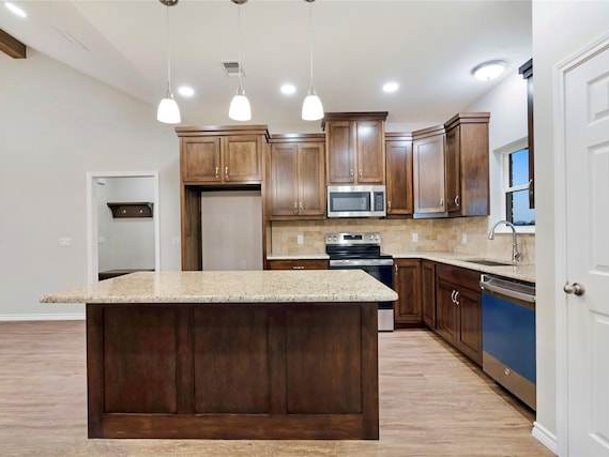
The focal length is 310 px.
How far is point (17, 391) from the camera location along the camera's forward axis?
239cm

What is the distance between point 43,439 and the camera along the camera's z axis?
1.83 m

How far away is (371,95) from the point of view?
3.60 metres

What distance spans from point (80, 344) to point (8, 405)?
1.31 metres

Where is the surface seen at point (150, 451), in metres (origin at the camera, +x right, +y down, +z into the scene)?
(-0.85, 1.22, 1.70)

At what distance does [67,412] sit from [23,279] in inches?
135

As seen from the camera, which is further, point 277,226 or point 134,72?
point 277,226

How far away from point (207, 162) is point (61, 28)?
181 cm

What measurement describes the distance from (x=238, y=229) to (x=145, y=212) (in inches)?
108

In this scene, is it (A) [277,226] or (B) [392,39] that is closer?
(B) [392,39]

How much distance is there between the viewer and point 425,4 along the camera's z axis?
223cm

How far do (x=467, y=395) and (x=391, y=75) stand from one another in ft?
9.51

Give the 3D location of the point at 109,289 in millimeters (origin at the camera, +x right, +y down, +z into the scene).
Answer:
(-1040, 325, 1653)

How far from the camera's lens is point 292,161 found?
395 cm

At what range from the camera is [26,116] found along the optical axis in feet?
14.4

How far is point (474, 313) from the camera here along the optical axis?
8.78 ft

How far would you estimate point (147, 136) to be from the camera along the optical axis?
4.38 meters

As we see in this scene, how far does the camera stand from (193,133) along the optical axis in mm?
3654

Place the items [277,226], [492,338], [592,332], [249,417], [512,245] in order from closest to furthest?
[592,332] < [249,417] < [492,338] < [512,245] < [277,226]

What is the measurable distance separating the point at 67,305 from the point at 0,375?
187 cm

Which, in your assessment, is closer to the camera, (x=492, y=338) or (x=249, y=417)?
(x=249, y=417)

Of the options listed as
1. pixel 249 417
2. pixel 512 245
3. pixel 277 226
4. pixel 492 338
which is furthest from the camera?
pixel 277 226

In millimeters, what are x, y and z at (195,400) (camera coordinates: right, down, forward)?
(-629, 990, 1794)
